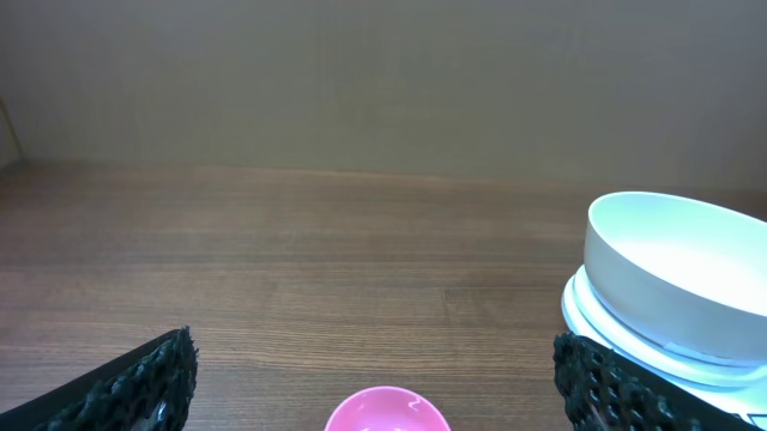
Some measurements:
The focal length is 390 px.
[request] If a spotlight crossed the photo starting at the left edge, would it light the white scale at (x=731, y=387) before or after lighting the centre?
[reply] after
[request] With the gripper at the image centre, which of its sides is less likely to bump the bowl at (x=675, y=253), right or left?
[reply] left
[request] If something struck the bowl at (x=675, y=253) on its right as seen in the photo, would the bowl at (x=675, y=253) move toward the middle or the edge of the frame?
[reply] the middle
